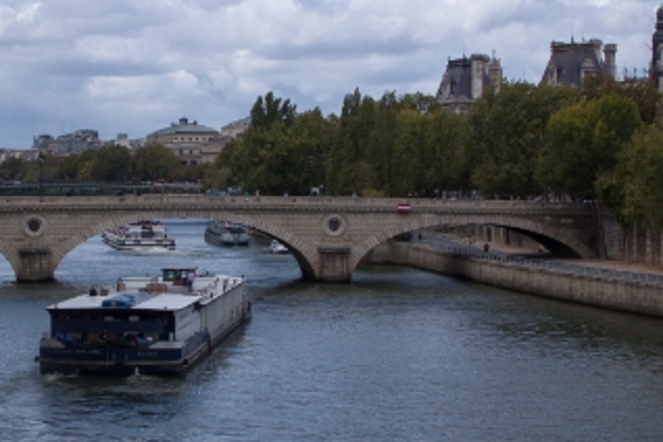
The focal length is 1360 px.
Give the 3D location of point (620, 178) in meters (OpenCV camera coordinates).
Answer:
(16.41, -2.49, 80.19)

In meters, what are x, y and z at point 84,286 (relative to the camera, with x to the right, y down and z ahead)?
(-13.61, 3.65, 74.15)

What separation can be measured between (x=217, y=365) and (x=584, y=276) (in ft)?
87.0

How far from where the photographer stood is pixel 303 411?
3848cm

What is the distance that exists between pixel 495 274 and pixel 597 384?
35.4 meters

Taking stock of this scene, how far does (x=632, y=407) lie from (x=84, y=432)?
51.2 feet

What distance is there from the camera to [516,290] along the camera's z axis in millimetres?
75550

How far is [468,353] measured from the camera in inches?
1989

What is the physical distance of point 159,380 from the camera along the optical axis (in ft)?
146

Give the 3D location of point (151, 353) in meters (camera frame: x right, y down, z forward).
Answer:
(-5.93, 4.37, 44.52)

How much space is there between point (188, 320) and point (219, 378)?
306cm

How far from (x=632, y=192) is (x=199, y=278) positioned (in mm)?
25356

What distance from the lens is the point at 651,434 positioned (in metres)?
36.2

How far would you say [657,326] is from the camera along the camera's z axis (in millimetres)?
58992

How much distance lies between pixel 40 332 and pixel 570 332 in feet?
70.7

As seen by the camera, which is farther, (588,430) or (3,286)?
(3,286)

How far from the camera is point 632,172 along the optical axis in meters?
75.6

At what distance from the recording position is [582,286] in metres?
68.2

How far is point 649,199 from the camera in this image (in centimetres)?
7075
